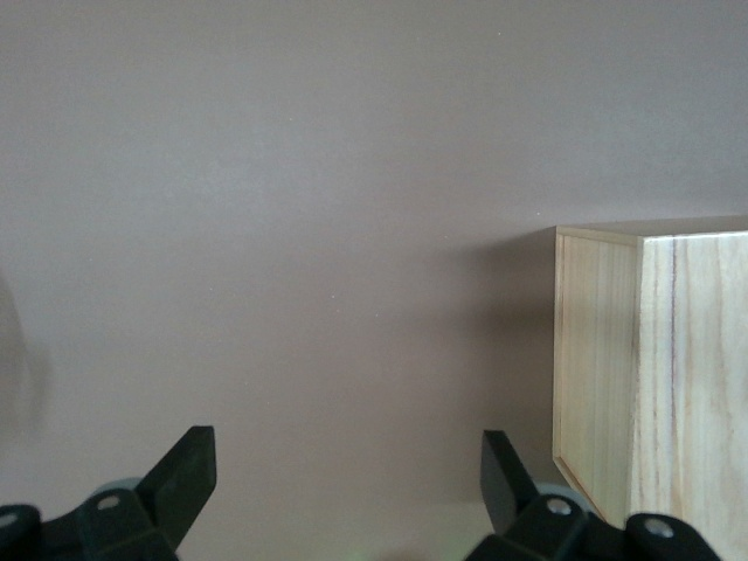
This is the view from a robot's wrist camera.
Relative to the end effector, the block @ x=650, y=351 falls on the right.
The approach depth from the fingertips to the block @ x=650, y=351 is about 25.7 cm.
